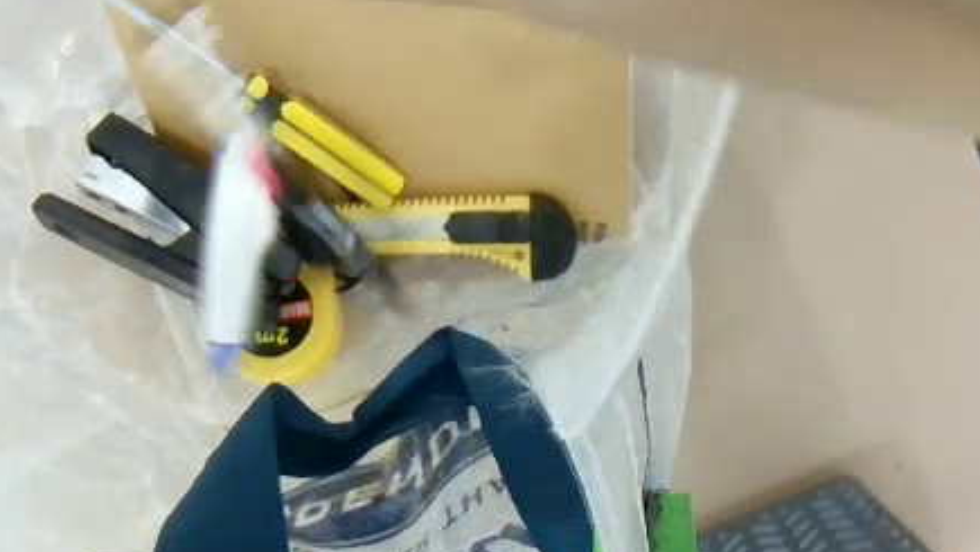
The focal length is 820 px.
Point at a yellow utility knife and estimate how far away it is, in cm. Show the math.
Position in the image: (523, 235)
Endpoints: (363, 237), (575, 237)
Size in pixels = 575 − 363 = 212 px
Physical size ≈ 9.1 cm
Depth = focal length × physical size ÷ size in pixels = 820 × 9.1 ÷ 212 = 35.2 cm
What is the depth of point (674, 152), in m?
0.360
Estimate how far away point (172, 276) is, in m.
0.319
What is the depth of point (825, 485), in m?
0.429
